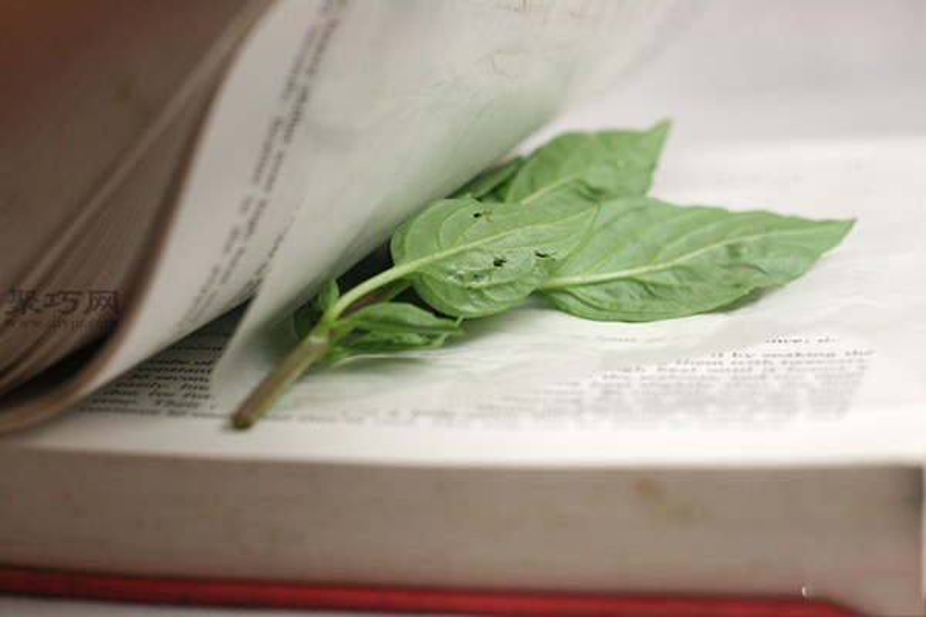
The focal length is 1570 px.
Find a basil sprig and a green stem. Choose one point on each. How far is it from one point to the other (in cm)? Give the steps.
Basil sprig: pixel (553, 256), depth: about 20.8 cm
Green stem: pixel (314, 347), depth: about 19.5 cm
Difference in the image plane: about 3.3 cm
Depth difference = 20.8 - 19.5 = 1.3 cm
Total distance = sqrt(difference in the image plane^2 + depth difference^2) = sqrt(3.3^2 + 1.3^2) = 3.5 cm
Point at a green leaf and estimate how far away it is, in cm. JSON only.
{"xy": [681, 259], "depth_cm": 22.0}
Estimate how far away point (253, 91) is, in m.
0.176
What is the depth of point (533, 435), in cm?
18.3
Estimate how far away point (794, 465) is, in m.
0.175
